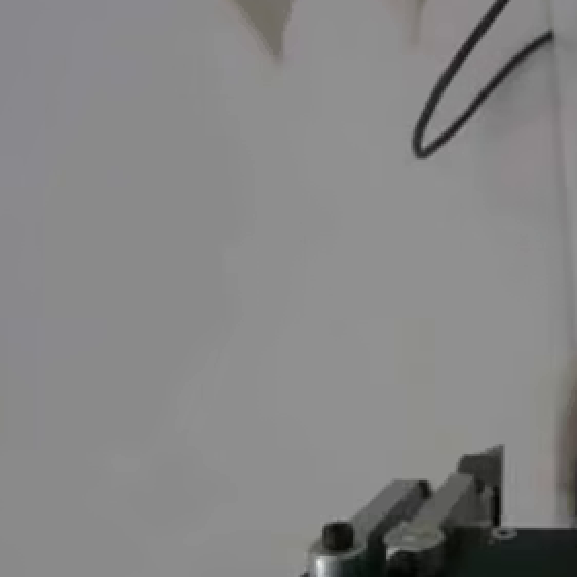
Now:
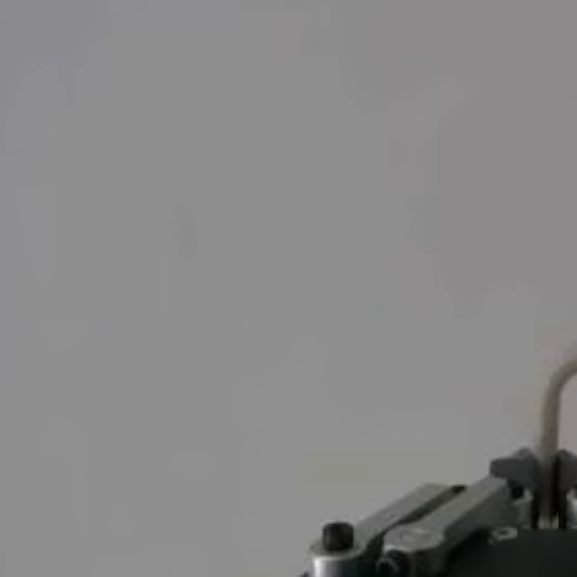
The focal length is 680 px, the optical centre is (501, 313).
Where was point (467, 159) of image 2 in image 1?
[92, 155]
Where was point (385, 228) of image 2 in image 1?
[4, 228]
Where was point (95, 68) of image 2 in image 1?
out of view
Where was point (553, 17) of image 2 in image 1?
[179, 16]
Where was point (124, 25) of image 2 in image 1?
out of view
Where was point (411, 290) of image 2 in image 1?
[36, 291]
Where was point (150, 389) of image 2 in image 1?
out of view
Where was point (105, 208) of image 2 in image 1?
out of view
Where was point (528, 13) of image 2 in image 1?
[154, 11]
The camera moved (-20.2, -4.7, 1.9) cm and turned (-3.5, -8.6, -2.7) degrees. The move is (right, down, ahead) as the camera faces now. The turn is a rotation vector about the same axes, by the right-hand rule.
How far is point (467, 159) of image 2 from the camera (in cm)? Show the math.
Match in image 1: (92, 155)
Lens distortion: small
With the camera's turn undone = (92, 155) rotated by (3.5, 8.6, 2.7) degrees = (223, 108)
Disparity in x = 223 - 467 = -244 px
Pixels from centre = 223 - 501 = -278 px
Depth = (focal length * move right - pixels from centre * move ahead) / disparity = (680 * (-20.2) - (-278) * 1.9) / (-244) = (-13736 - (-528.2)) / (-244) = -13207.8 / (-244) = 54.1 cm
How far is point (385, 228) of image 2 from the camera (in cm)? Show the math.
Match in image 1: (4, 228)
Lens distortion: too large to triangulate
Depth ~ 53.8 cm
